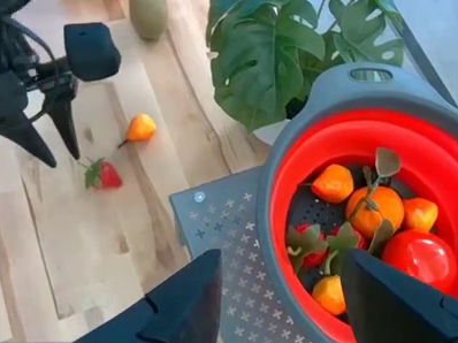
Prompt: Starting above the small orange fruit at <327, 291>, does the gripper need to move left in the image to reach the red strawberry at <101, 176>?
Response: yes

Prompt: To spot the small orange fruit at <327, 291> near the end of an edge-to-edge sweep of the photo, should the sweep begin at the left or right edge?
Response: left

Prompt: Which thirds line could the red bowl at <444, 174> reach without crossing the centre of the frame: right or left?
Response: right

